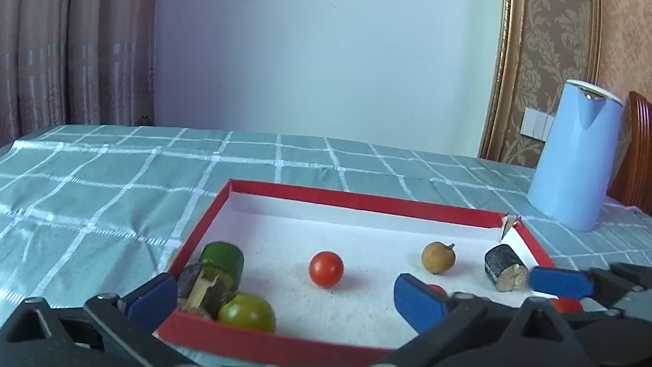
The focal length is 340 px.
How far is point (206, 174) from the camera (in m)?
0.421
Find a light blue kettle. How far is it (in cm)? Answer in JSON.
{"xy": [574, 154], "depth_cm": 38.0}
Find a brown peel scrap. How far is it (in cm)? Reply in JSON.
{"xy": [201, 290], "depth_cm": 18.8}
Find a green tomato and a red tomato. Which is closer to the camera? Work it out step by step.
Green tomato: at (248, 312), depth: about 17.7 cm
Red tomato: at (326, 269), depth: about 23.8 cm
Depths: 17.7 < 23.8
Closer to the camera: green tomato
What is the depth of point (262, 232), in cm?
30.9
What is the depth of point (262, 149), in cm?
53.3
